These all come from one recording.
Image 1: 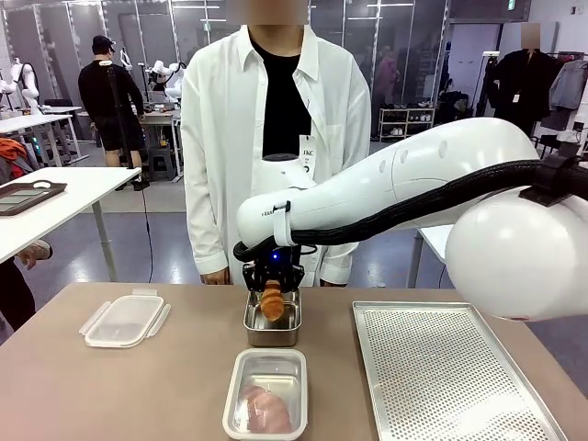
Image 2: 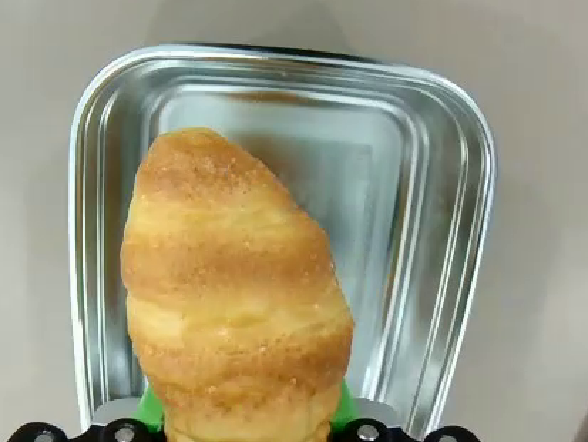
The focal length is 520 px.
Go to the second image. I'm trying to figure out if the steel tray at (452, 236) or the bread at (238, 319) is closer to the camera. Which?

bread

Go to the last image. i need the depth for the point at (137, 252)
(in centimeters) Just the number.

10.2

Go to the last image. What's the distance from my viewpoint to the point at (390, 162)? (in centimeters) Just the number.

19.7

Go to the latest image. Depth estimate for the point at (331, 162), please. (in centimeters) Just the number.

19.8

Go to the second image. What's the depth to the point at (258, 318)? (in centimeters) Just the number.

9.9

